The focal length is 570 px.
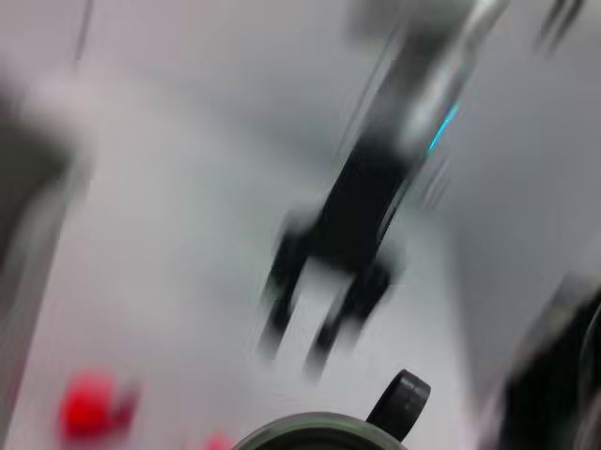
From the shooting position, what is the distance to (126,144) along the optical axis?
2.202 ft

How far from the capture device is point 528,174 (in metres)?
0.819

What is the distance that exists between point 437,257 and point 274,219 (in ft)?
0.756

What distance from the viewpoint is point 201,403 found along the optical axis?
42.9 cm

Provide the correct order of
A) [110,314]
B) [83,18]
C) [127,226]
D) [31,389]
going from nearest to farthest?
[31,389] < [110,314] < [127,226] < [83,18]

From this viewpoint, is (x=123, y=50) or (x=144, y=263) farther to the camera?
(x=123, y=50)

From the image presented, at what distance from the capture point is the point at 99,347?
0.435 metres

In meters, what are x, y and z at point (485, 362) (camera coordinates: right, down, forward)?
(0.326, 0.229, 0.987)

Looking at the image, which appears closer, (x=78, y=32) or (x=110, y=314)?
(x=110, y=314)

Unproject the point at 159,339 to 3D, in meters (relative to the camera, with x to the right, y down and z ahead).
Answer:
(-0.109, 0.089, 0.462)

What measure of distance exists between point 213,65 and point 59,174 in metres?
0.595

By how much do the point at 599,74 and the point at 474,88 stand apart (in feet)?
0.506

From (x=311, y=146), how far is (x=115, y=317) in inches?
18.21

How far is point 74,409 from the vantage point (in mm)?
380

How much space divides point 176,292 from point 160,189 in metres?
0.158

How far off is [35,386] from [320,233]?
0.722ft

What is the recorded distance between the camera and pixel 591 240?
859 millimetres

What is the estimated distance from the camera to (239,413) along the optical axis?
434mm

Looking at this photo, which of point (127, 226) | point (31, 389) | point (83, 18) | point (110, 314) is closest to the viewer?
point (31, 389)

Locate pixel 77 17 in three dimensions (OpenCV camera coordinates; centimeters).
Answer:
(-28.2, -27.7, 75.1)

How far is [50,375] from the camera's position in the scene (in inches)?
15.80

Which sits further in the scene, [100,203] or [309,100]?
[309,100]

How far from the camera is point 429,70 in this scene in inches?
15.22
